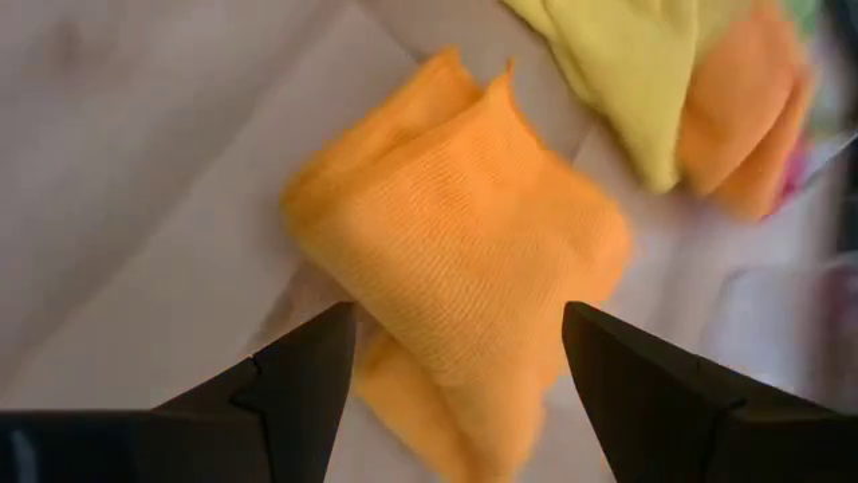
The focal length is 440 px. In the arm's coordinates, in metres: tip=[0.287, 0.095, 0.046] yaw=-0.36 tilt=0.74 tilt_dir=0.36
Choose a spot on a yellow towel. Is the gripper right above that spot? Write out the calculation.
Yellow towel: pixel (465, 235)
Going straight down, the gripper lands at: (409, 312)
Gap right in the image ≈ 0.023 m
Gap up in the image ≈ 0.025 m
Image right, in the arm's axes = (cos(yaw), sin(yaw)) = (cos(-0.36), sin(-0.36)) = (0.936, -0.352)
Image up, in the arm's axes = (-sin(yaw), cos(yaw)) = (0.352, 0.936)
Move = gap right * image right + gap up * image up = 0.023 * (0.936, -0.352) + 0.025 * (0.352, 0.936) = (0.030, 0.015) m
Goal = tip + move = (0.287, 0.095) + (0.030, 0.015) = (0.317, 0.110) m
Length of the move = sqrt(0.030^2 + 0.015^2) = 0.034 m
Lined up (within 0.02 m)? 0.034 >= 0.02, so no
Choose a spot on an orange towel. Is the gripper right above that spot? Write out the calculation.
Orange towel: pixel (746, 108)
Going straight down, the gripper lands at: (409, 312)
Gap right in the image ≈ 0.195 m
Gap up in the image ≈ 0.103 m
Image right, in the arm's axes = (cos(yaw), sin(yaw)) = (cos(-0.36), sin(-0.36)) = (0.936, -0.352)
Image up, in the arm's axes = (-sin(yaw), cos(yaw)) = (0.352, 0.936)
Move = gap right * image right + gap up * image up = 0.195 * (0.936, -0.352) + 0.103 * (0.352, 0.936) = (0.219, 0.028) m
Goal = tip + move = (0.287, 0.095) + (0.219, 0.028) = (0.506, 0.123) m
Length of the move = sqrt(0.219^2 + 0.028^2) = 0.221 m
Lined up (within 0.02 m)? 0.221 >= 0.02, so no
